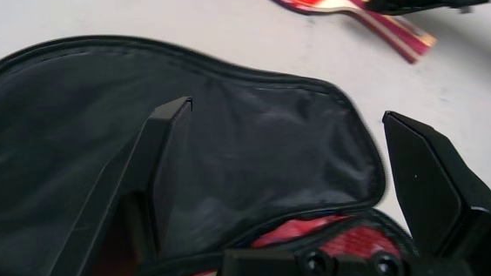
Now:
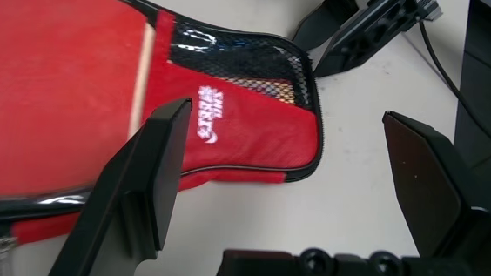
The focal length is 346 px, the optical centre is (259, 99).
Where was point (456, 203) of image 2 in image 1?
on the gripper
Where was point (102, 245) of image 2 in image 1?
on the gripper
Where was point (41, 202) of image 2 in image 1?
hidden
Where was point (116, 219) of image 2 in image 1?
on the gripper
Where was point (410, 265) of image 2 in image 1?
on the gripper
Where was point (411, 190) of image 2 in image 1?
on the gripper
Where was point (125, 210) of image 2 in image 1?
on the gripper
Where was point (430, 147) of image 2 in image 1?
on the gripper
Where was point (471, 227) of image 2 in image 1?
on the gripper
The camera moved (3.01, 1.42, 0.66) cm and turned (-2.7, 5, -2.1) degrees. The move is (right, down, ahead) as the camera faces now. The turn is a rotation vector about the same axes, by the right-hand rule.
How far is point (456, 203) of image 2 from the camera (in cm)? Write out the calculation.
Same point in image 1: it moves with the camera, so can't triangulate
Depth ~ 8.1 cm
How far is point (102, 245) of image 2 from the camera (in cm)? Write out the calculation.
Same point in image 1: it moves with the camera, so can't triangulate
Depth ~ 6.6 cm
